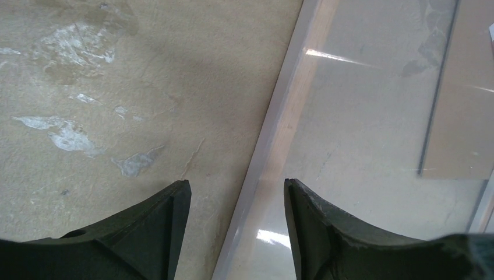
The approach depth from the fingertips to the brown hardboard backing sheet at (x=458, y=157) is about 0.094 m.
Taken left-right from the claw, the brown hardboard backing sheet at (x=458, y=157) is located 0.242 m to the right.
